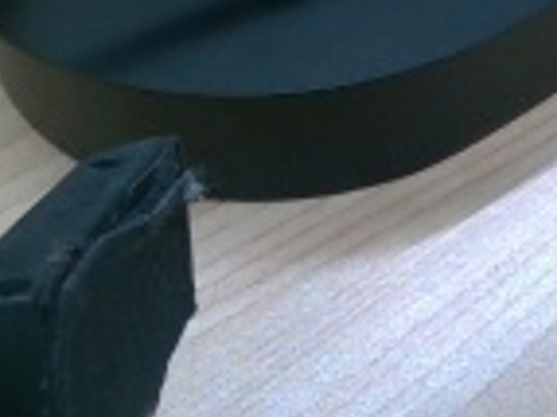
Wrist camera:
Operator: Kindly provide the distance between the point at (208, 185) and the tray wall at (430, 114). Use mm. Return JSON.
Robot: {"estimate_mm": 47}
Operator: Tell me the distance between the camera and the tray wall at (430, 114). Use mm. Return JSON.
Robot: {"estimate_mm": 164}
Operator: How far off is the point at (216, 313) from whoever took this picture in mm? Return JSON.
Robot: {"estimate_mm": 163}
Operator: whats closer to the camera the point at (484, 298) or the point at (68, 142)
Return JSON.
Robot: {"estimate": "point at (484, 298)"}
Operator: how far away is the point at (208, 185) from the camera in this shot
Use mm. Return JSON.
Robot: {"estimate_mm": 175}
Operator: From this vantage point, how far off is the point at (239, 189) in mm? Return JSON.
Robot: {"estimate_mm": 174}
Operator: The point at (75, 146) is how far from the camera in mm? Return JSON.
Robot: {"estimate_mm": 184}
